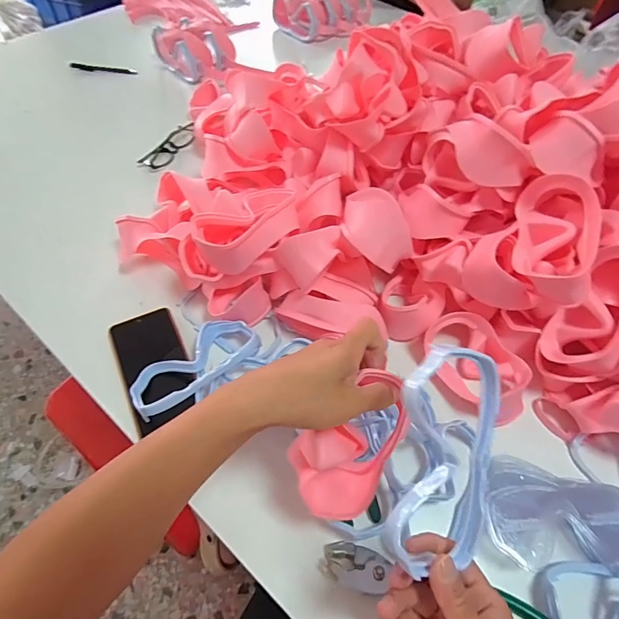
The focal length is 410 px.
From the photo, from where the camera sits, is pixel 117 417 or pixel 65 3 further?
pixel 65 3

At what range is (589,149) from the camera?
0.45 m

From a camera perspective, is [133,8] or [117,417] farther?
[133,8]

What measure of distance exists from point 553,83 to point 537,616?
0.57 m

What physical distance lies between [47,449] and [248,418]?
1232 millimetres

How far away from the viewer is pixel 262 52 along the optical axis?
1.12m

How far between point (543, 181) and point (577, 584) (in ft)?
1.35

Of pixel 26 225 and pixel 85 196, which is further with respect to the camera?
pixel 85 196

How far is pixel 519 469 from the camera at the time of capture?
42.8 centimetres

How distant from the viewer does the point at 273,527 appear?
0.41m

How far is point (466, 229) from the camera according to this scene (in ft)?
1.82

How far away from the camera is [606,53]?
0.79m

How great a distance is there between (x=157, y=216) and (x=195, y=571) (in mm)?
923

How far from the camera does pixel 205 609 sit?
39.44 inches

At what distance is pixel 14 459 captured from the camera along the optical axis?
1.19 meters

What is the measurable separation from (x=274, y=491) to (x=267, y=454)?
37 millimetres

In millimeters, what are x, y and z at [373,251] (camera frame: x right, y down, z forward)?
(70, -64, 457)

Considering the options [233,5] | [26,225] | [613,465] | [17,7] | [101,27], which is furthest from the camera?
[17,7]

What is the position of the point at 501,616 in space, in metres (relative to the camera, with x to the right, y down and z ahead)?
(0.125, 0.200, 0.269)

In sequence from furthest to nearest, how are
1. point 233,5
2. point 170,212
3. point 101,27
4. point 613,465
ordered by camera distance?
point 233,5, point 101,27, point 170,212, point 613,465

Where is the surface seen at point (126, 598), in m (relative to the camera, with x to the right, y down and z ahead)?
(-0.443, 0.700, 1.000)

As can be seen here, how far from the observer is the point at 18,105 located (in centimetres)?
84.0

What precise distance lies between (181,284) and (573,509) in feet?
1.72
